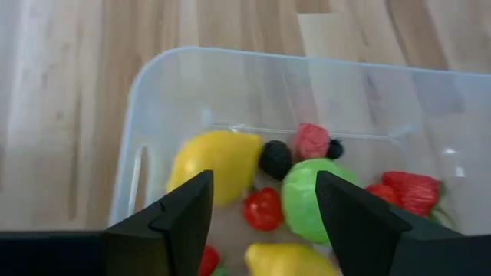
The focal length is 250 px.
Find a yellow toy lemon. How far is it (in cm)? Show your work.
Pixel: (220, 150)
Edges: (178, 153), (252, 175)
Size in pixels = √((252 - 178)² + (175 - 153)²) = 77 px
Physical size ≈ 4.2 cm
Distance from the camera = focal length · physical size / size in pixels = 250 · 4.2 / 77 = 13.6 cm
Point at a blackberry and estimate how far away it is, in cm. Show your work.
Pixel: (275, 159)
Edges: (266, 173), (285, 144)
Size in pixels = √((285 - 266)² + (173 - 144)²) = 35 px
Physical size ≈ 2.2 cm
Distance from the camera = focal length · physical size / size in pixels = 250 · 2.2 / 35 = 15.7 cm
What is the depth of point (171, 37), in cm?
19.2
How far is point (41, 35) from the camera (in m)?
0.182
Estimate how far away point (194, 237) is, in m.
0.078
